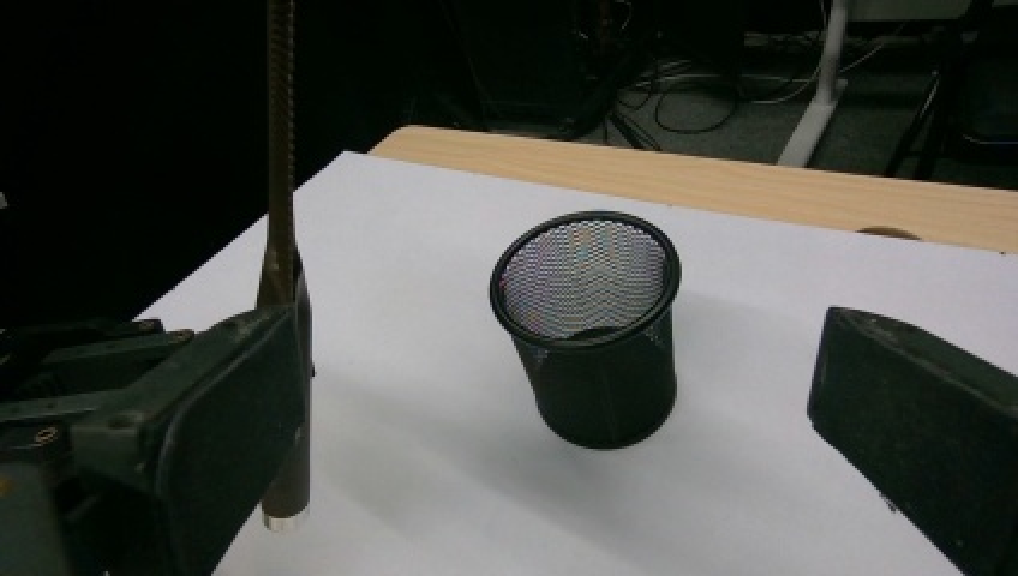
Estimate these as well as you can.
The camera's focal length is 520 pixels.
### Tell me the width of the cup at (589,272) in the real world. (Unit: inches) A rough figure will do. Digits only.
3

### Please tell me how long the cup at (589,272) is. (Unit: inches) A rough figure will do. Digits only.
5

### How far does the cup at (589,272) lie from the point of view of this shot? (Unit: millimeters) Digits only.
289

